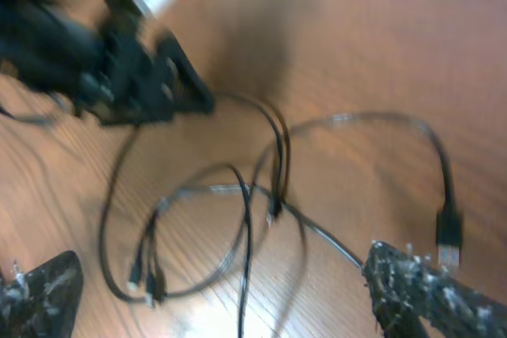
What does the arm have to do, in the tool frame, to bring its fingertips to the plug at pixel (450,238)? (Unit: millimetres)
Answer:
Right 175 mm, down 71 mm, forward 113 mm
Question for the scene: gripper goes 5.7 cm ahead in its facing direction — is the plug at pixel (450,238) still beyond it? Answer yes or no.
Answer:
Yes
